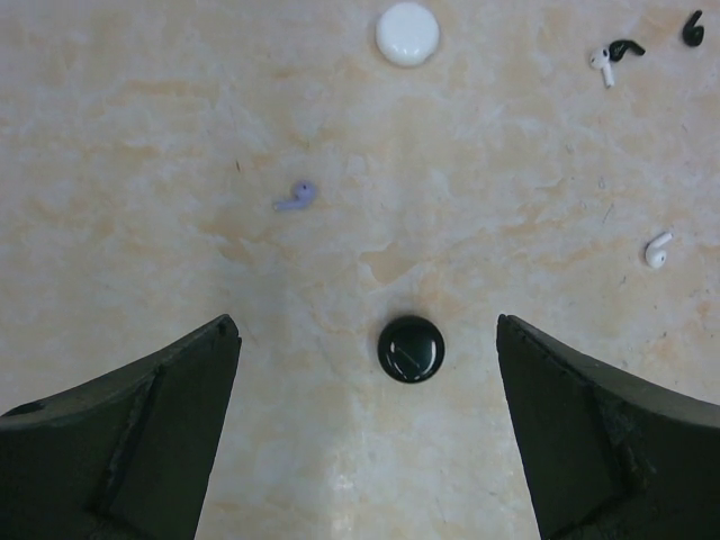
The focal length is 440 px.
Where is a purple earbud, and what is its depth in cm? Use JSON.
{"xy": [304, 190], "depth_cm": 33.0}
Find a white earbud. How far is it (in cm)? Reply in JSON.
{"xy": [656, 255], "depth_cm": 34.2}
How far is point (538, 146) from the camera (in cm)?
35.4
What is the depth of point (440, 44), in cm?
35.6
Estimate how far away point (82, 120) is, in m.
0.327
